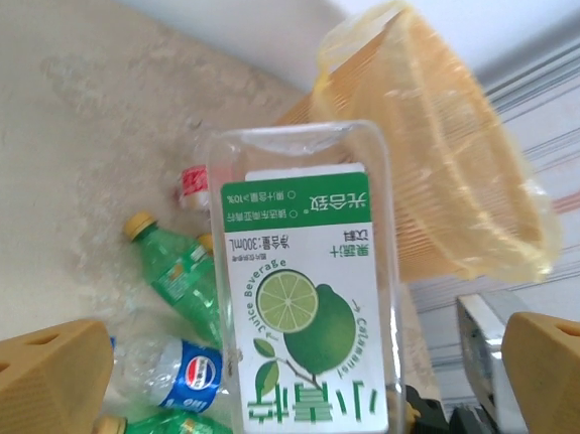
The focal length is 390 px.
Would at least one of these be false in the camera view: 'the blue-capped bottle at 163,371 is left of the gripper', 'the gripper is right of the blue-capped bottle at 163,371'? no
Reading the image from its top edge downward, does the blue-capped bottle at 163,371 come after the green bottle at 177,263? yes
